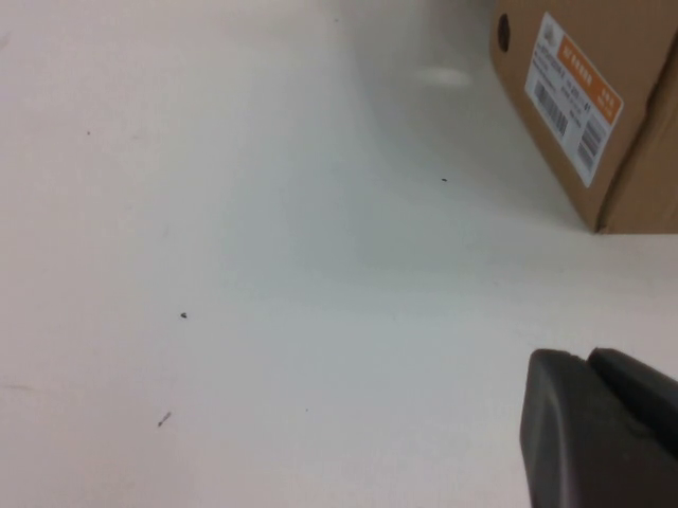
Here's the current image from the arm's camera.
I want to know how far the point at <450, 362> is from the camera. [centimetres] 27.0 centimetres or so.
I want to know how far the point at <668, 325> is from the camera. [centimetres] 29.5 centimetres or so.
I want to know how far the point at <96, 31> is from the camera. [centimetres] 47.0 centimetres or so.
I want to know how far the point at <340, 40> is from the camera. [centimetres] 49.0 centimetres or so.
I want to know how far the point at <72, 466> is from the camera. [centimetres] 22.5 centimetres or so.
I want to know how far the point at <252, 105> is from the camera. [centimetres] 41.1 centimetres or so.
